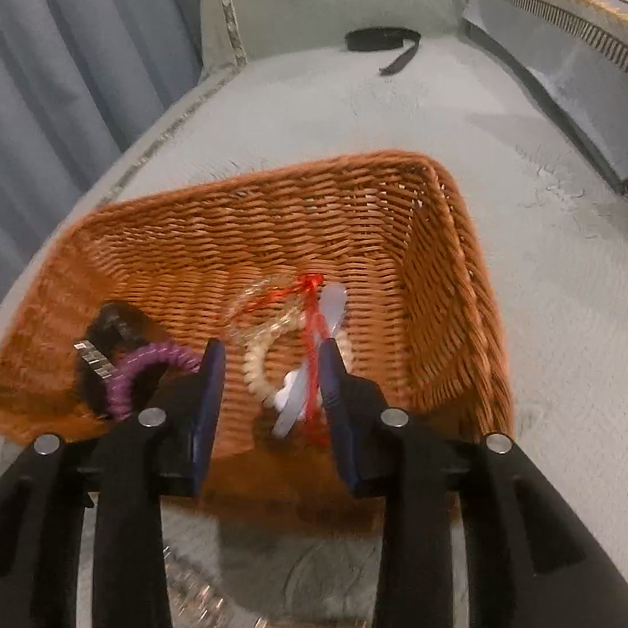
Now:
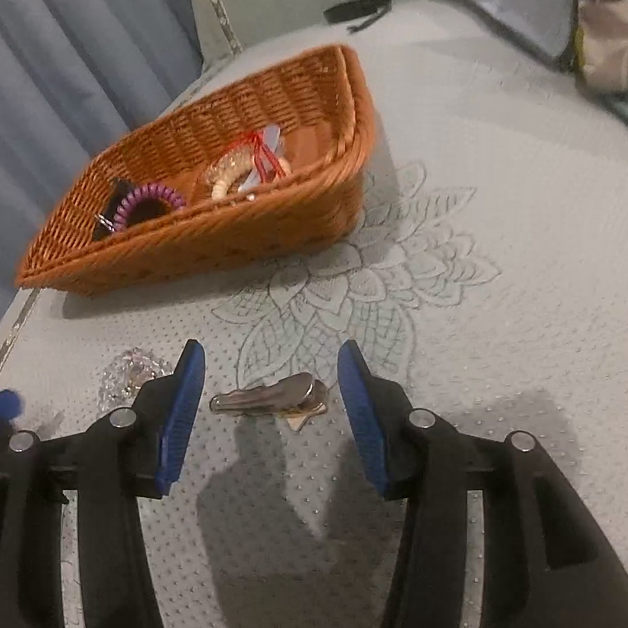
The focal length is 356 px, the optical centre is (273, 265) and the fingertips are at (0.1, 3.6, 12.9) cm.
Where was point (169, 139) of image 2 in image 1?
[173, 226]
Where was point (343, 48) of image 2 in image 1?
[437, 169]
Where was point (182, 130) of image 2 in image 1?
[191, 219]
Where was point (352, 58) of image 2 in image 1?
[456, 198]
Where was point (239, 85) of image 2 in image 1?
[280, 180]
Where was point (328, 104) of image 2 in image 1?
[394, 233]
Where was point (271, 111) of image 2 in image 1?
[318, 225]
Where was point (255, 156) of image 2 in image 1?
[306, 318]
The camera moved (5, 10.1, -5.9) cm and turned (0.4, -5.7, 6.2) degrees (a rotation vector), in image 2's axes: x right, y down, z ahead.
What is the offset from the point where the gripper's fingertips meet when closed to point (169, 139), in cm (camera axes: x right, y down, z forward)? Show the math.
Same point in image 1: (173, 226)
Lens distortion: too large to triangulate
Estimated depth ≈ 31.8 cm
Right of the camera ≈ -10.0 cm
Down from the camera ≈ -12.2 cm
From the fingertips = (right, down, depth) − fingertips = (-10.0, -12.2, 31.8) − (0.1, 3.6, 12.9) = (-10.1, -15.8, 18.9) cm
Between the fingers? no
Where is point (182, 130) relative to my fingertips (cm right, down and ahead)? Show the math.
Same point in image 1: (191, 219)
Lens distortion: too large to triangulate
Estimated depth ≈ 30.9 cm
Right of the camera ≈ -8.6 cm
Down from the camera ≈ -12.7 cm
From the fingertips = (right, down, depth) − fingertips = (-8.6, -12.7, 30.9) − (0.1, 3.6, 12.9) = (-8.7, -16.3, 18.0) cm
Between the fingers? no
